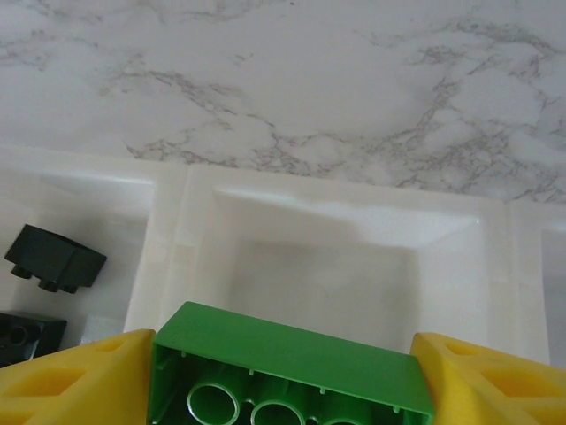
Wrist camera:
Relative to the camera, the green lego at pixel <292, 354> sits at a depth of 8.3 centimetres.
